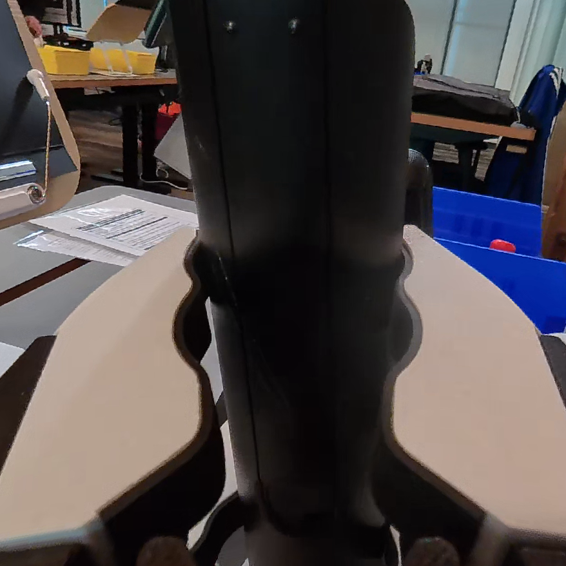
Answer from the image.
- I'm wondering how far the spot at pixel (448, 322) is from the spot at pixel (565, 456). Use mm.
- Between the spot at pixel (565, 456) and the spot at pixel (448, 322), the distance is 31 millimetres.
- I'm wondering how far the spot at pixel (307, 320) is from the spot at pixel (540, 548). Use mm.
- Between the spot at pixel (540, 548) and the spot at pixel (307, 320), the distance is 59 millimetres.
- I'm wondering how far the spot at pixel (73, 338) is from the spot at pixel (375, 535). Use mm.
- Between the spot at pixel (375, 535) and the spot at pixel (73, 338), the distance is 97 millimetres.
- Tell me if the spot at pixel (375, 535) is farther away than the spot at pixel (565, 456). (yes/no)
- yes
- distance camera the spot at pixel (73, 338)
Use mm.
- The photo places the spot at pixel (73, 338) at a depth of 94 millimetres.
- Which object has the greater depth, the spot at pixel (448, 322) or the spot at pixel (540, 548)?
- Depth comparison of the spot at pixel (448, 322) and the spot at pixel (540, 548): the farther is the spot at pixel (448, 322).
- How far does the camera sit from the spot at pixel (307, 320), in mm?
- In this image, the depth of the spot at pixel (307, 320) is roughly 108 millimetres.
